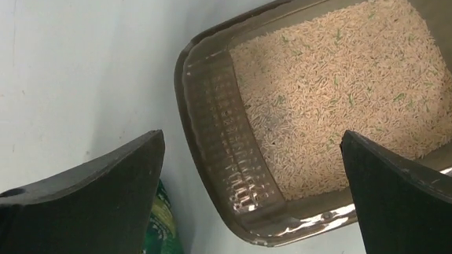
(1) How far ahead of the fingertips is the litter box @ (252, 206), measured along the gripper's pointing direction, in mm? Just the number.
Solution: 41
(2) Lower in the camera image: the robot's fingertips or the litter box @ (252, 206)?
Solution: the litter box @ (252, 206)
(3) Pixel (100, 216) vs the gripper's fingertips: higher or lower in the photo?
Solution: lower
